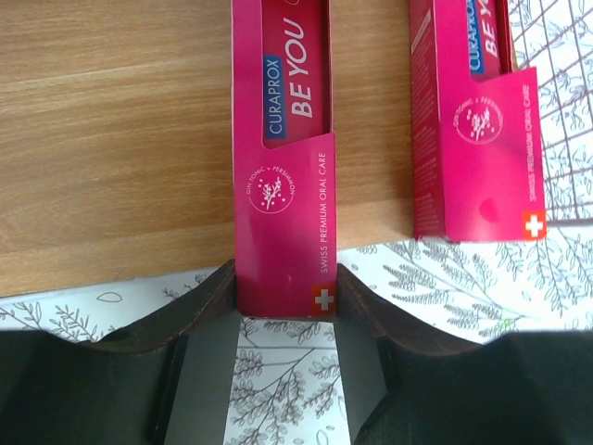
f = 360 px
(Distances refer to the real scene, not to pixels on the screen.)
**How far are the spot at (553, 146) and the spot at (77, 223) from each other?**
22.8 centimeters

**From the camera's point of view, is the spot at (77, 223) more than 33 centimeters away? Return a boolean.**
false

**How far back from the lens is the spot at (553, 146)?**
17.6 centimeters

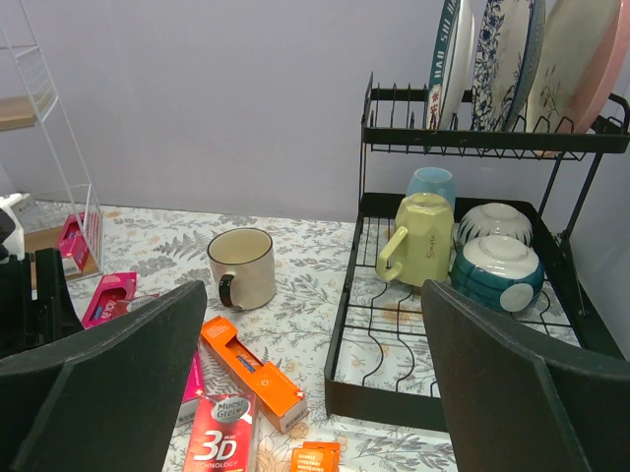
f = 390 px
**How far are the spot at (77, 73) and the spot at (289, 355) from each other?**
65.7 centimeters

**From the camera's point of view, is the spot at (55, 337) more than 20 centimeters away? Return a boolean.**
true

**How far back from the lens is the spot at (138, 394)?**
9.4 centimeters

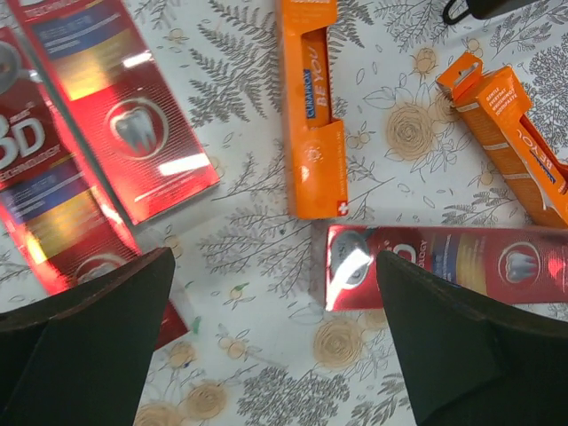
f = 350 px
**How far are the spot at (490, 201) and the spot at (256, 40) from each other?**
22.5 centimeters

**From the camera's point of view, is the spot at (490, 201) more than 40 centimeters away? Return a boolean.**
false

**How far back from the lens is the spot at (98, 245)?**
19.5 centimeters

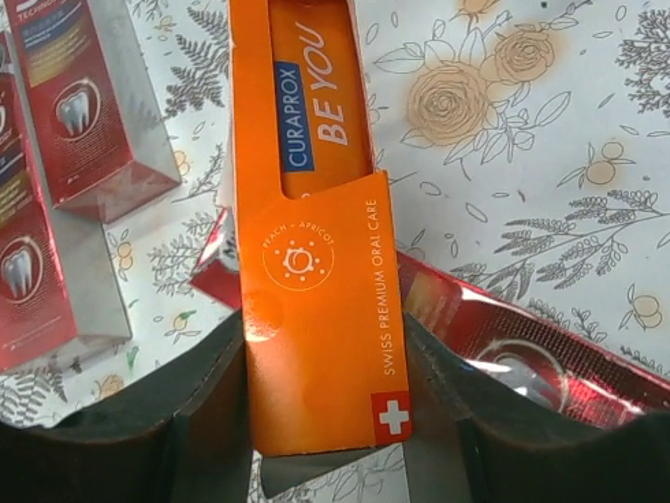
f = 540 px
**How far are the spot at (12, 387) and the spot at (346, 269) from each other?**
29.5 centimeters

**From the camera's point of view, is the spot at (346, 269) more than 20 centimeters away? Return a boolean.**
false

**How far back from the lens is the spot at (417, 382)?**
11.1 centimeters

